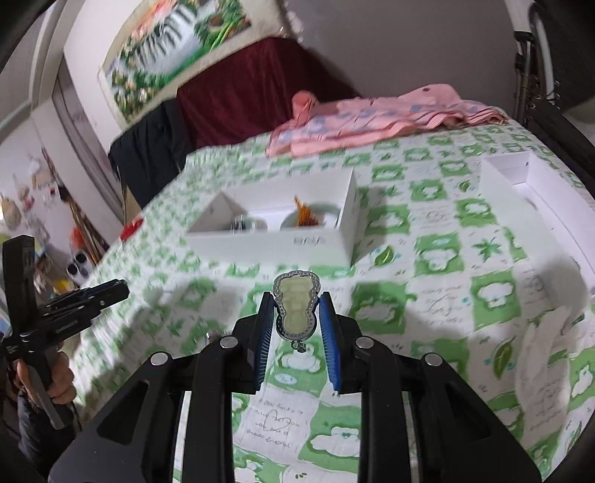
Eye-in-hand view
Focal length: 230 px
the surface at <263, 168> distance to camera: 16.5 in
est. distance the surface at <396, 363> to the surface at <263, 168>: 16.2 in
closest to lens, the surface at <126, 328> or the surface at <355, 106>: the surface at <126, 328>
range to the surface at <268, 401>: 5.0 in
